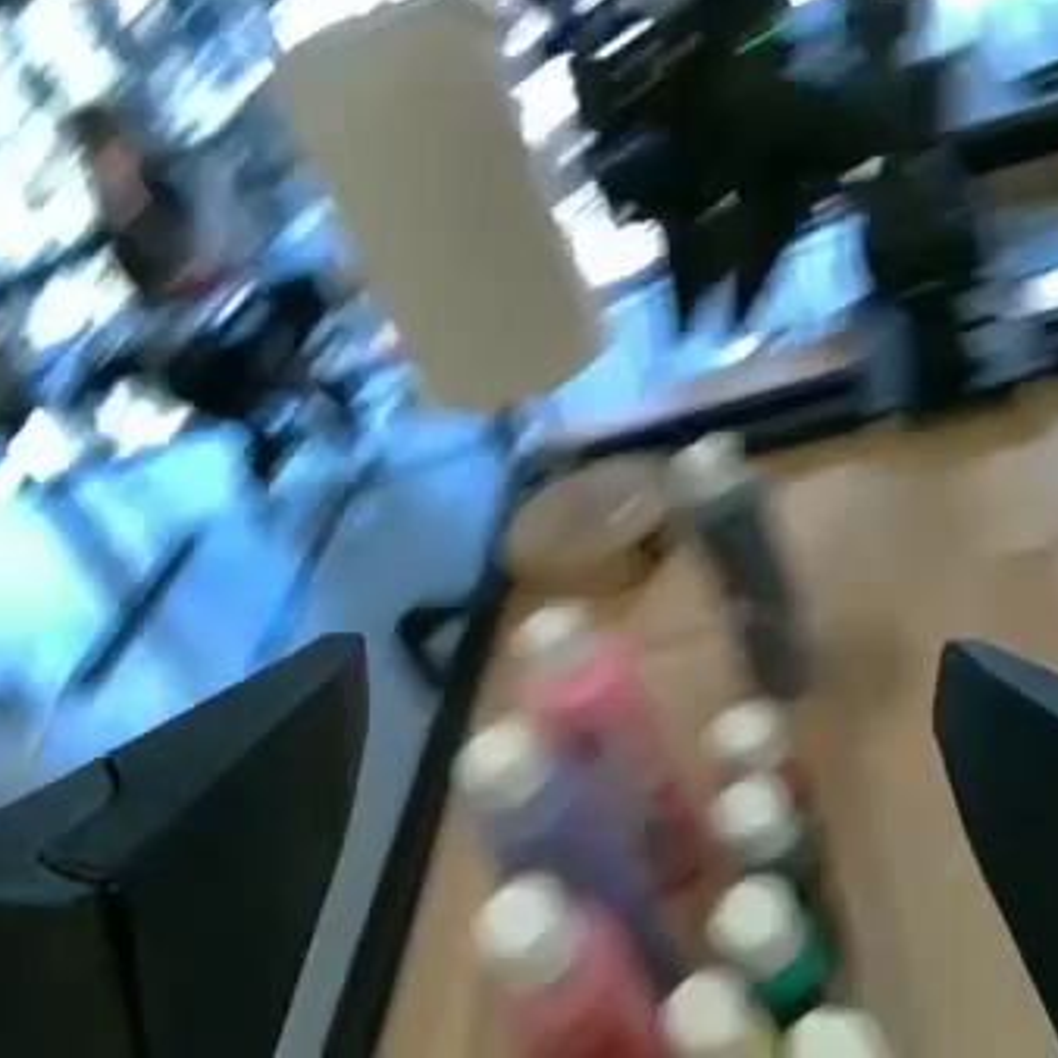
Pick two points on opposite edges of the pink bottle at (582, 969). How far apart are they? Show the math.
True size ≈ 4.5 cm
Endpoints: (504, 1003), (628, 950)
Apparent size = sqrt((628 - 504)^2 + (1003 - 950)^2) = 135 px
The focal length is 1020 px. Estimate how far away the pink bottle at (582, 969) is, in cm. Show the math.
Distance from the camera = focal length * true size / apparent size = 1020 * 4.5 / 135 = 34.0 cm
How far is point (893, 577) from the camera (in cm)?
64.4
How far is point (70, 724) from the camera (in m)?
2.653
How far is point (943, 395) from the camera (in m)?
0.759
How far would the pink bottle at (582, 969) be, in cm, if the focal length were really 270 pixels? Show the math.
Distance from the camera = focal length * true size / apparent size = 270 * 4.5 / 135 = 9.0 cm
